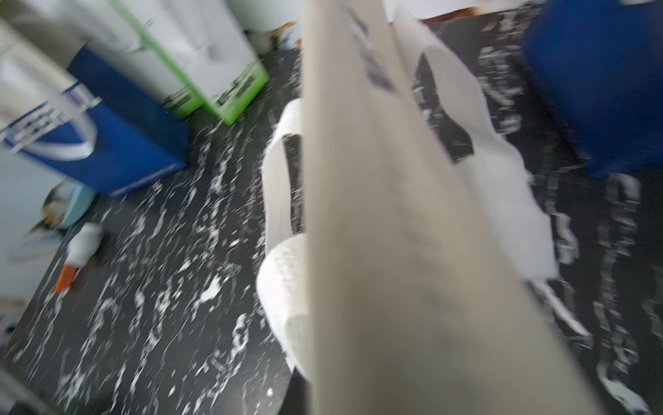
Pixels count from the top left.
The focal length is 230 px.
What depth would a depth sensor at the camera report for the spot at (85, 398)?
36.6 centimeters
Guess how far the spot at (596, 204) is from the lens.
24.2 centimeters
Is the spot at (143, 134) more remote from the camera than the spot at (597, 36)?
yes
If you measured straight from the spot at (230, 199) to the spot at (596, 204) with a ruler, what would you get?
47.1 centimeters
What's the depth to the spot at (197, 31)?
34.2 centimeters
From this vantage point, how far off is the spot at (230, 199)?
39.8 centimeters
